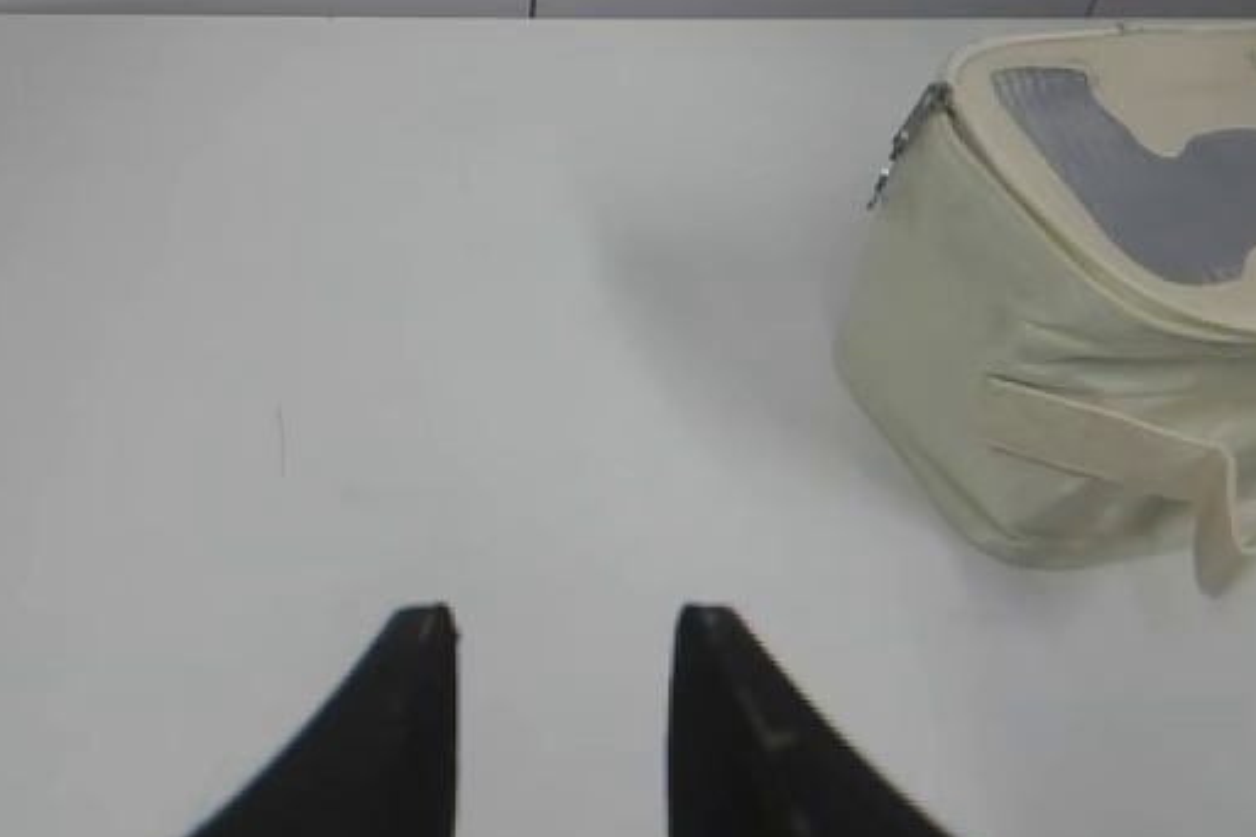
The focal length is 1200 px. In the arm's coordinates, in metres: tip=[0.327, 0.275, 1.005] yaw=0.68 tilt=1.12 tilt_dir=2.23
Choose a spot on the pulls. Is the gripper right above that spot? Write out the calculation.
Pulls: at (909, 128)
Where the gripper would land: below the picture
Offset right in the picture ≈ 0.132 m
Offset up in the picture ≈ 0.298 m
Picture right, in the arm's axes = (cos(yaw), sin(yaw)) = (cos(0.68), sin(0.68)) = (0.778, 0.629)
Picture up, in the arm's axes = (-sin(yaw), cos(yaw)) = (-0.629, 0.778)
Move = offset right × picture right + offset up × picture up = 0.132 × (0.778, 0.629) + 0.298 × (-0.629, 0.778) = (-0.085, 0.315) m
New position = tip + move = (0.327, 0.275) + (-0.085, 0.315) = (0.242, 0.590) m
Distance to move = √((-0.085)² + 0.315²) = 0.326 m
Lined up (within 0.02 m)? 0.326 ≥ 0.02, so no
